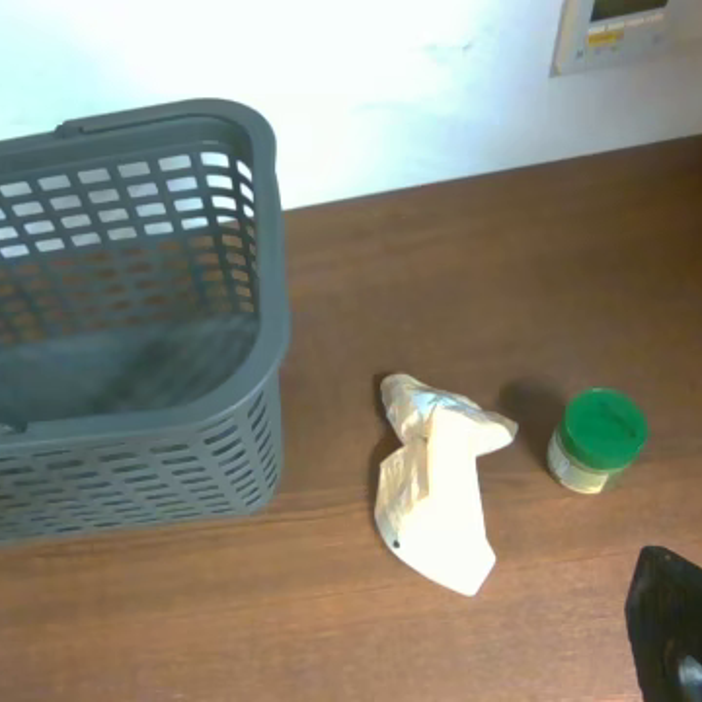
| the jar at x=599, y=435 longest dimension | 9 cm |
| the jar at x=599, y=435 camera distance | 52 cm |
